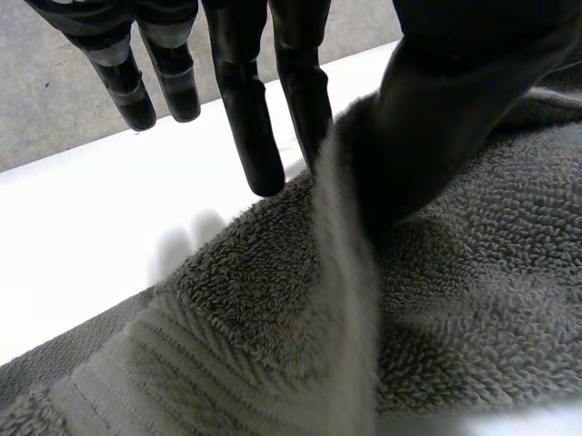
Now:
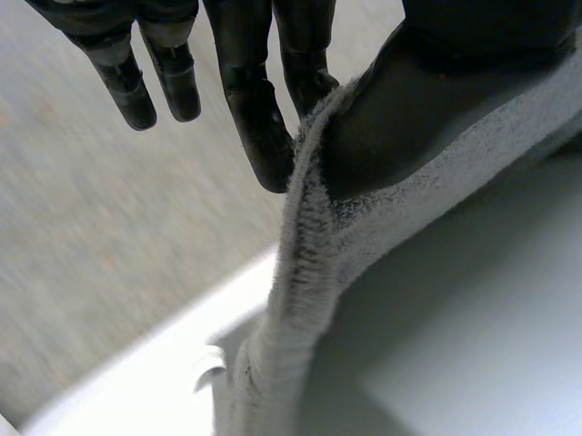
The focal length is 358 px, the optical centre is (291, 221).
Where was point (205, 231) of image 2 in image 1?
[91, 72]
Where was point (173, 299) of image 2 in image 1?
[41, 141]
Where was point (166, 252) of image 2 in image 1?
[37, 84]
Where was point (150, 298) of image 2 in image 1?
[11, 132]
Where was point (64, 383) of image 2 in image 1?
out of view
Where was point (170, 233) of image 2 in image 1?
[44, 62]
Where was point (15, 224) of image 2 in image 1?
out of view
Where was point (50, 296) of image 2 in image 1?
out of view
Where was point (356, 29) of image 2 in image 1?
out of view
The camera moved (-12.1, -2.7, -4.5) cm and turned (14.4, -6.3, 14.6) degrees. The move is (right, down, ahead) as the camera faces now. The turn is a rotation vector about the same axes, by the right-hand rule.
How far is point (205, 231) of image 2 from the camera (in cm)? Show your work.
Same point in image 1: (91, 72)
Lens distortion: small
Corrected for the turn = (91, 72) rotated by (-14.4, 6.3, -14.6) degrees = (131, 217)
Disparity in x = 131 - 205 = -74 px
Pixels from centre = 131 - 291 = -160 px
Depth = (focal length * move right - pixels from centre * move ahead) / disparity = (358 * (-12.1) - (-160) * (-4.5)) / (-74) = (-4331.8 - 720) / (-74) = -5051.8 / (-74) = 68.3 cm
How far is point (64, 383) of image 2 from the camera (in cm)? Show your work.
Same point in image 1: out of view, so can't triangulate
Depth by eye ≈ 60.5 cm
